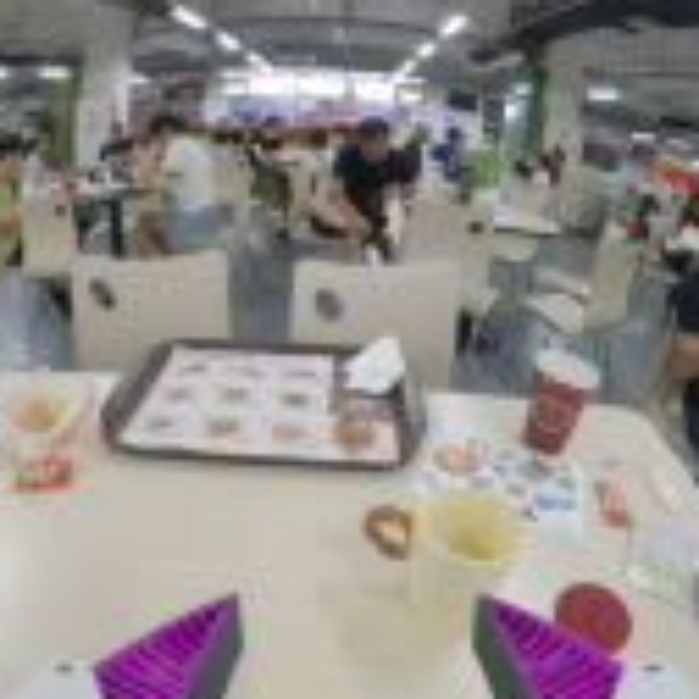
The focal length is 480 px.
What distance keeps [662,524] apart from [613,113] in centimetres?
770.0

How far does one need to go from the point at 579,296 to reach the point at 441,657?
7.574 feet

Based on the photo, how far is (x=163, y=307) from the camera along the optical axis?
36.43 inches

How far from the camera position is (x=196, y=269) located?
0.92 meters

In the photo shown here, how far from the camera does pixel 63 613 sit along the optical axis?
1.108 ft

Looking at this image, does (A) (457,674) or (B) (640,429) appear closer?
(A) (457,674)

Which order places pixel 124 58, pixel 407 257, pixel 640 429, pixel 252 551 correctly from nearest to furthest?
pixel 252 551
pixel 640 429
pixel 407 257
pixel 124 58

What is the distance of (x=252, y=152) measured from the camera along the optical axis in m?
4.23

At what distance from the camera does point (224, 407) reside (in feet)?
2.11

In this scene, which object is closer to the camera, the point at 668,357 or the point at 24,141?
the point at 668,357

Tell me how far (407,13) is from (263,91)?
252.8cm

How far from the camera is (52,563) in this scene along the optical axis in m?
0.39

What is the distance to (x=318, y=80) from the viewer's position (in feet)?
22.31

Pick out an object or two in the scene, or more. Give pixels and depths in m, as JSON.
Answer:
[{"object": "pale yellow cup", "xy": [441, 551], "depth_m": 0.331}, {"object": "light table", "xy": [296, 557], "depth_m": 0.436}]

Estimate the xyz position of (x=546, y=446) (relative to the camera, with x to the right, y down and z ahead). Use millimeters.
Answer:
(265, 124, 606)

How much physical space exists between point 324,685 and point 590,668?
311 mm

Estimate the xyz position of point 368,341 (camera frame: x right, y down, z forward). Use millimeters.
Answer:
(37, -17, 935)

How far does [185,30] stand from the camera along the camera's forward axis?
6.06 metres
